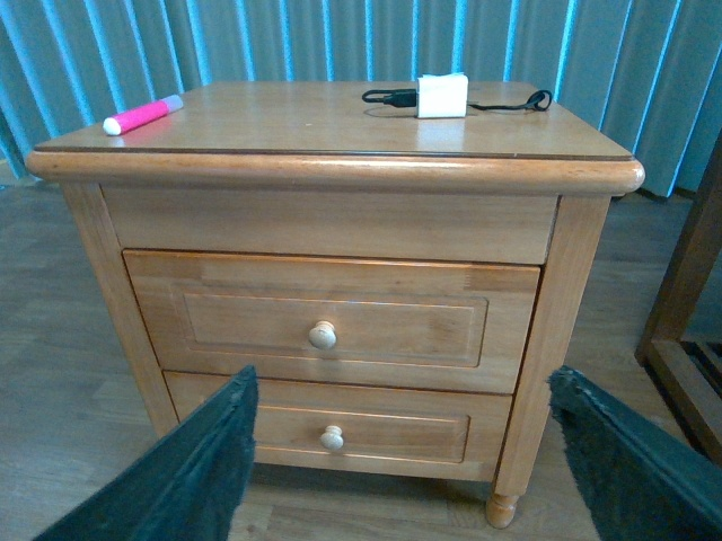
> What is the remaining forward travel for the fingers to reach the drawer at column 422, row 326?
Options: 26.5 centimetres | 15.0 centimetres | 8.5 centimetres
26.5 centimetres
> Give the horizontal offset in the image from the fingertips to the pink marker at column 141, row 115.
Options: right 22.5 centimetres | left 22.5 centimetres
left 22.5 centimetres
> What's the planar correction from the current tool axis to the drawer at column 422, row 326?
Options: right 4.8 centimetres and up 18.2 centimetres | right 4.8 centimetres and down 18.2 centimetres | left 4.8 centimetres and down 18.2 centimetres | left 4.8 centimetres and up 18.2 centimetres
right 4.8 centimetres and down 18.2 centimetres
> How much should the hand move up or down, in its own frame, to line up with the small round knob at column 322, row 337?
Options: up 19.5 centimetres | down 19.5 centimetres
down 19.5 centimetres
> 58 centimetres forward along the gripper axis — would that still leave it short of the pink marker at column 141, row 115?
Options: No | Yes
No
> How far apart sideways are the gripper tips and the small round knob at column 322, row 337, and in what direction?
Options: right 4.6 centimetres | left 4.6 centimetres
left 4.6 centimetres
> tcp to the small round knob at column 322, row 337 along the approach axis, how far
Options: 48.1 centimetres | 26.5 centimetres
26.5 centimetres
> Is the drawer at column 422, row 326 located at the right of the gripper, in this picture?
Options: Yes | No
Yes
